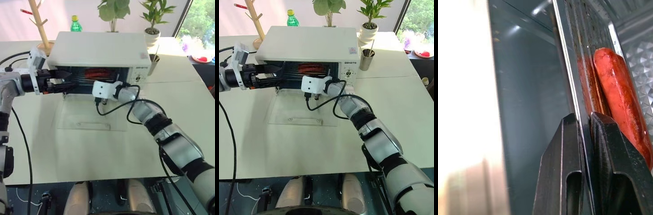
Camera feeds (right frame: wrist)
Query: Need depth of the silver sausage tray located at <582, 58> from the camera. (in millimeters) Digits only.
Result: 115
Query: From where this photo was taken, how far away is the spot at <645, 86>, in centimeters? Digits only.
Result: 22.1
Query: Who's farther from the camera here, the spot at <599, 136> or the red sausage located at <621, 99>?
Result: red sausage located at <621, 99>
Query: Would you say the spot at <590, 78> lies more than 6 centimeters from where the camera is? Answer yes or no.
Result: Yes
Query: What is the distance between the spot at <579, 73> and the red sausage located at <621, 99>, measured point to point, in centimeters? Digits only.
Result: 3.4
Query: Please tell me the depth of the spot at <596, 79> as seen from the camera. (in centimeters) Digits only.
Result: 12.4
